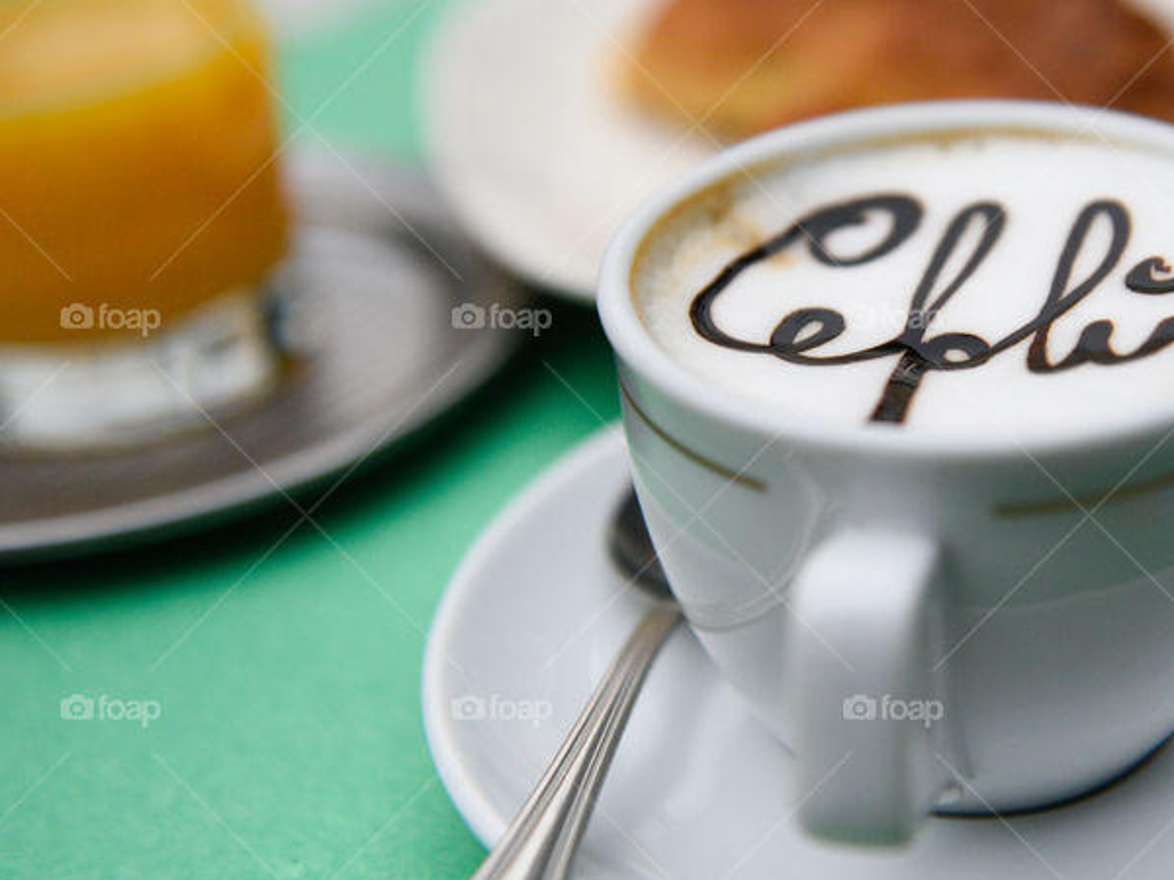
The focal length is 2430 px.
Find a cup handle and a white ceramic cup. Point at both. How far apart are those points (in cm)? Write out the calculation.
Cup handle: at (865, 685), depth: about 27.4 cm
White ceramic cup: at (969, 534), depth: about 28.6 cm
Offset across the image: about 2.0 cm
Depth offset = 28.6 - 27.4 = 1.2 cm
Straight-line distance = sqrt(offset across the image^2 + depth offset^2) = sqrt(2.0^2 + 1.2^2) = 2.3 cm
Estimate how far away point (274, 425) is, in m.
0.42
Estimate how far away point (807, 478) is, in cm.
28.9
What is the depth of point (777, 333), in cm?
32.0
